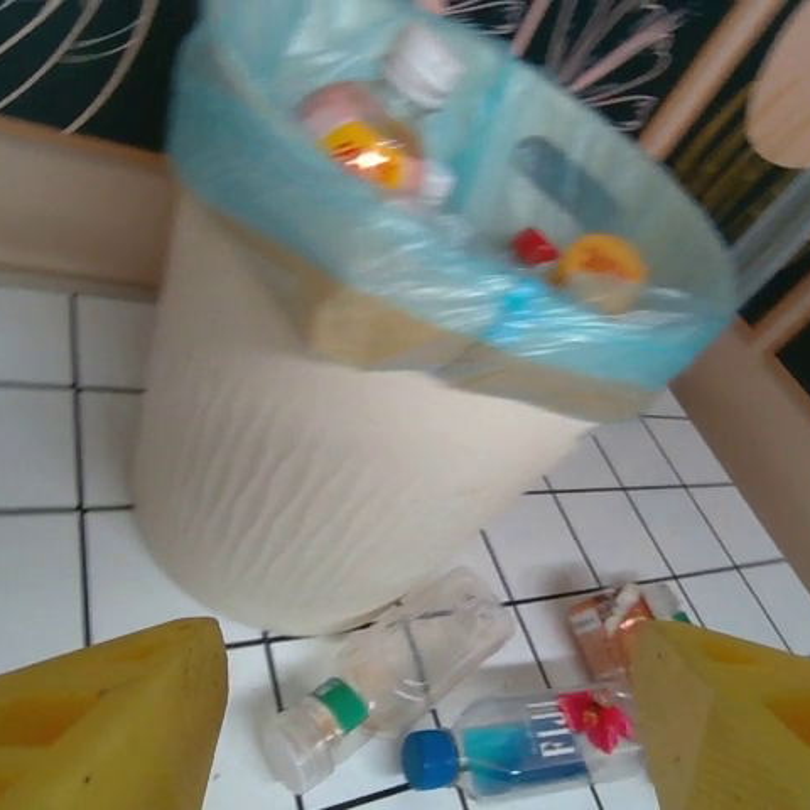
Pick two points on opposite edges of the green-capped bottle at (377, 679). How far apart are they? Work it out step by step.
True span ≈ 17.6 cm
Opposite edges: (264, 750), (499, 604)
Span in pixels = √((499 - 264)² + (750 - 604)²) = 277 px
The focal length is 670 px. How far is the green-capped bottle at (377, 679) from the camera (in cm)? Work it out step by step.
Depth = focal length · true span / span in pixels = 670 · 17.6 / 277 = 42.6 cm
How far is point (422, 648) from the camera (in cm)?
44.0
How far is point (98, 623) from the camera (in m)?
0.374
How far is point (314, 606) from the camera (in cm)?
38.9
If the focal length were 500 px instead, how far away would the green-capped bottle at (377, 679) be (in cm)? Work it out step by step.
Depth = focal length · true span / span in pixels = 500 · 17.6 / 277 = 31.8 cm
